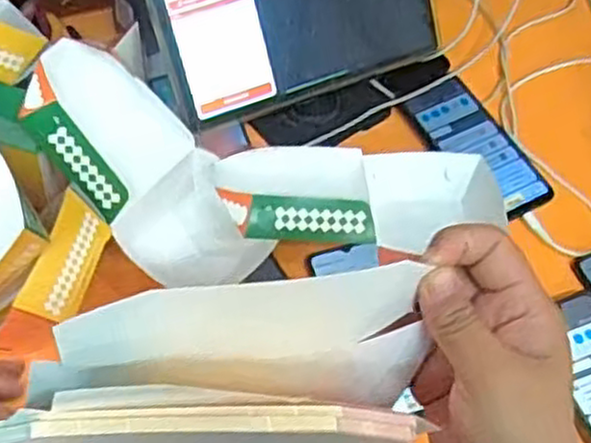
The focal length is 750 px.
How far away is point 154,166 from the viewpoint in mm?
615

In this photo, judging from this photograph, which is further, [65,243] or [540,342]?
[65,243]

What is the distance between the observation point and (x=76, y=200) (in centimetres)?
56.4

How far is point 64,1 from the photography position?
0.75m

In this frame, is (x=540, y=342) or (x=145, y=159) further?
(x=145, y=159)

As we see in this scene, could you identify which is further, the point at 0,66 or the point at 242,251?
the point at 242,251

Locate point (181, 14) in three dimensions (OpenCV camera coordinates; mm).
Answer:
(-96, -169, 634)

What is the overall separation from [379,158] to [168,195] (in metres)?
0.19

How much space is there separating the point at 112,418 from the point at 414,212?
493mm

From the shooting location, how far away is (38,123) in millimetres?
567

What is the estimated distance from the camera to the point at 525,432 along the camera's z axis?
0.31 metres

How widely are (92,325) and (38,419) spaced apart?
0.125 ft

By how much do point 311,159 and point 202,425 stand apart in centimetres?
42.7

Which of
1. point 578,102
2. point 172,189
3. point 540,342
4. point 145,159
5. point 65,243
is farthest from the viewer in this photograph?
point 578,102

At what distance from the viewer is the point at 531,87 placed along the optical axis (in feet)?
2.67

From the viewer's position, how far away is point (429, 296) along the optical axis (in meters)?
0.33

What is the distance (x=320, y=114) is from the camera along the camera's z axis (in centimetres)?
74.5

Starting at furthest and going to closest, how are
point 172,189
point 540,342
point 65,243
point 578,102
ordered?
point 578,102 → point 172,189 → point 65,243 → point 540,342

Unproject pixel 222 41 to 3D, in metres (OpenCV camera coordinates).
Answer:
(-0.064, -0.152, 0.656)

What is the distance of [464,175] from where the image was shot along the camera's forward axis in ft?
2.31

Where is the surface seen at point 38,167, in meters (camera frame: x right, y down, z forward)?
(-0.212, -0.045, 0.610)

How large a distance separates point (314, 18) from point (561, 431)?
0.47 meters

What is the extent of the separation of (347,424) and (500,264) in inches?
4.38
